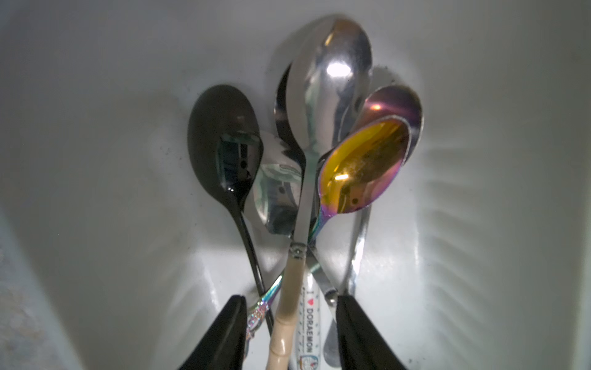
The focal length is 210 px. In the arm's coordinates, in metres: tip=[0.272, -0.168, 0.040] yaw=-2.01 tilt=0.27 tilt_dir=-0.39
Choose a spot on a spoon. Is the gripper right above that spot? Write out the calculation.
Spoon: pixel (224, 143)
Spot straight below the gripper: (292, 305)
Offset right in the image ≈ -0.032 m
Offset up in the image ≈ 0.069 m
Image right, in the arm's axes = (cos(yaw), sin(yaw)) = (cos(-2.01), sin(-2.01)) = (-0.425, -0.905)
Image up, in the arm's axes = (-sin(yaw), cos(yaw)) = (0.905, -0.425)
Move = offset right × image right + offset up × image up = -0.032 × (-0.425, -0.905) + 0.069 × (0.905, -0.425) = (0.076, 0.000) m
New position = tip + move = (0.272, -0.168) + (0.076, 0.000) = (0.348, -0.168) m
Length of the move = √(0.076² + 0.000²) = 0.076 m
Lined up (within 0.02 m)? 0.076 ≥ 0.02, so no
